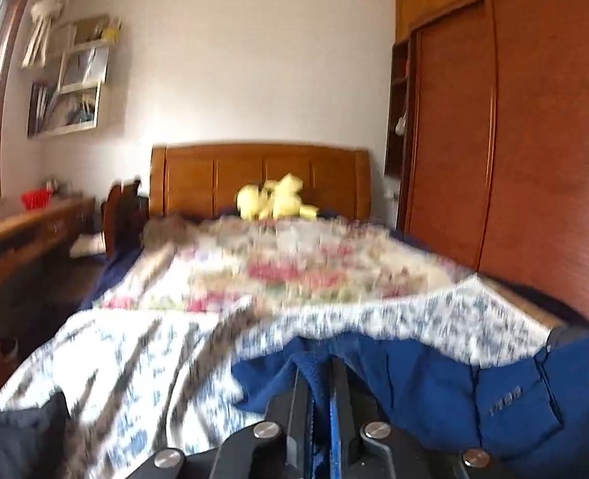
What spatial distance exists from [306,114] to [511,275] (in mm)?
1625

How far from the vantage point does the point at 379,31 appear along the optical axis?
2.01 meters

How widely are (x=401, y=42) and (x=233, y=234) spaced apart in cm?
181.7

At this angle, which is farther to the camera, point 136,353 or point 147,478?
point 136,353

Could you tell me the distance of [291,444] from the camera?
0.07 m

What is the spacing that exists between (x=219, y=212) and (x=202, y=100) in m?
0.78

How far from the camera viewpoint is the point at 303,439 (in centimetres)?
7.6

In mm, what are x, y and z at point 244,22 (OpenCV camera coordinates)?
(-369, -1513, 1822)

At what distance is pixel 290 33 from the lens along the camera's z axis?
1.91m

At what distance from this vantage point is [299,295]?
98.7 cm

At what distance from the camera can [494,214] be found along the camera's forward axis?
3.834 ft

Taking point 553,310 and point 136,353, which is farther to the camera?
point 553,310

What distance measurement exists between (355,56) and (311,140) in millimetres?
734

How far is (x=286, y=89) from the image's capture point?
200.9 cm

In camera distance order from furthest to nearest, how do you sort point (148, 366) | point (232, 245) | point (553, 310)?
point (232, 245) > point (553, 310) > point (148, 366)

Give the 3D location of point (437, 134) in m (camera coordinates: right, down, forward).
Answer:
(0.768, -0.606, 1.580)

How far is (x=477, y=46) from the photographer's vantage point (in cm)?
115.4

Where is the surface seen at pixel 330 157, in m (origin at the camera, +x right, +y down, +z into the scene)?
(0.238, -0.566, 2.128)

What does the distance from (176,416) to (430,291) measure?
85.7 cm

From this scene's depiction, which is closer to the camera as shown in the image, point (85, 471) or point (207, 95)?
point (85, 471)

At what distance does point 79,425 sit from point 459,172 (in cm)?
168.9

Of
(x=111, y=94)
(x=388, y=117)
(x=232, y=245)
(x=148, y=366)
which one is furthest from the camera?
(x=388, y=117)

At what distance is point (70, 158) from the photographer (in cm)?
176.6
